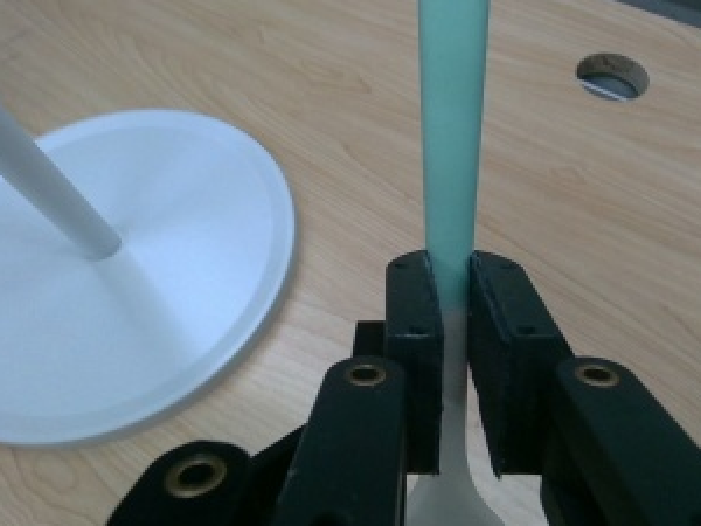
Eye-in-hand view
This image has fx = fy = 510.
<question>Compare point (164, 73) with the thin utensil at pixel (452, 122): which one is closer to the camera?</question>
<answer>The thin utensil at pixel (452, 122).</answer>
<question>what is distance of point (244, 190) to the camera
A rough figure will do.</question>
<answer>Around 30 cm.</answer>
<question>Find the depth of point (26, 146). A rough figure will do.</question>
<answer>Around 22 cm.</answer>
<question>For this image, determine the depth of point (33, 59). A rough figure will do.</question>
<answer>Around 40 cm.</answer>
